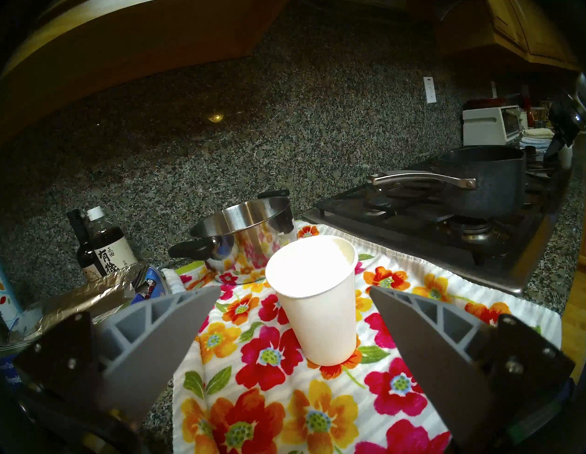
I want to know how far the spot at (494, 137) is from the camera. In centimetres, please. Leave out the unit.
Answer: 87.7
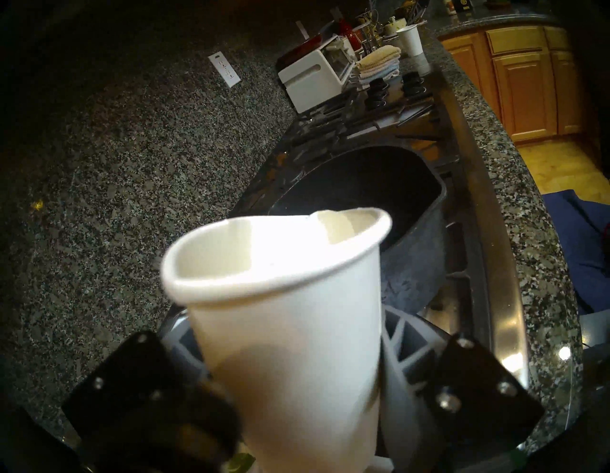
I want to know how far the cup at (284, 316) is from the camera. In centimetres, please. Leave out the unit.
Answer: 5.4
